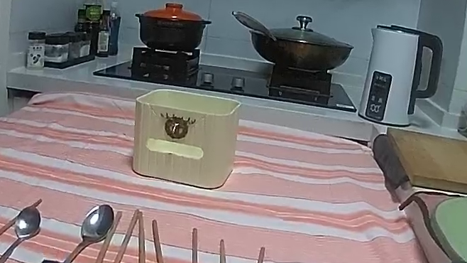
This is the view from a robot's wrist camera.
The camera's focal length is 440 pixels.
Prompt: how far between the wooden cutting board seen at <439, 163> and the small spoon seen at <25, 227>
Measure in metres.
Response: That's roughly 0.670 m.

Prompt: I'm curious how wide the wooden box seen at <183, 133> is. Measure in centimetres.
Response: My estimate is 16.8 cm.

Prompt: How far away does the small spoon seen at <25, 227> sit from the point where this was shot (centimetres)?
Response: Roughly 48.1 cm.

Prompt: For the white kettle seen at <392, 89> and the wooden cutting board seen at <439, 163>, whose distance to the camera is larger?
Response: My answer is the white kettle.

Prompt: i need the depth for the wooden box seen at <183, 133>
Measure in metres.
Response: Its depth is about 0.690 m.

